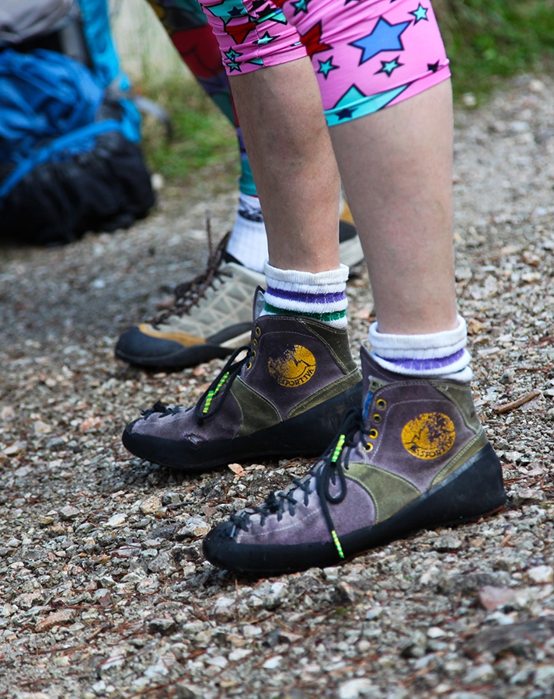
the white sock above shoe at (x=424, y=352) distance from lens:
96 centimeters.
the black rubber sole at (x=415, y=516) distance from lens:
100 centimeters.
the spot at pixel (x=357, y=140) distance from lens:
92 centimeters.
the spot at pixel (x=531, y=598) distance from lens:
90 centimeters.
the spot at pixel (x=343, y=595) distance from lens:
96 centimeters.
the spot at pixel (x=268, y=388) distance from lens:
115 centimeters.
